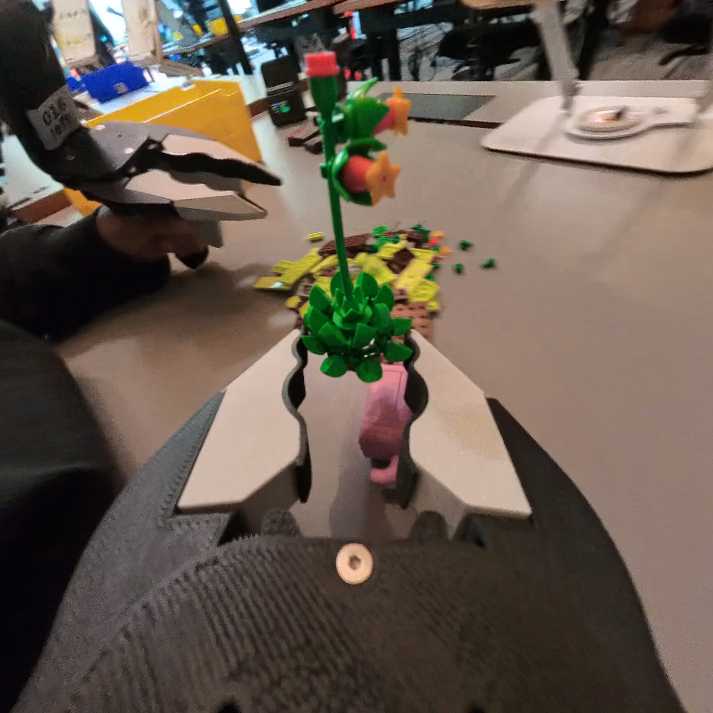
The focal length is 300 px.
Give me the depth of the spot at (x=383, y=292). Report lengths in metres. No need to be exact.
0.12 m
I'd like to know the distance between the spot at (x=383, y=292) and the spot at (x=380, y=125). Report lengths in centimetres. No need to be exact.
5 cm
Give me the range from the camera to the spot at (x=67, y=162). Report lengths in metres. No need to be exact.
0.22 m
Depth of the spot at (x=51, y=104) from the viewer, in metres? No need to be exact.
0.21 m
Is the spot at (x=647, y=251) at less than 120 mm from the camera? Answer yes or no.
No
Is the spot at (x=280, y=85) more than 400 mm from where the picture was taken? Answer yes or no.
Yes
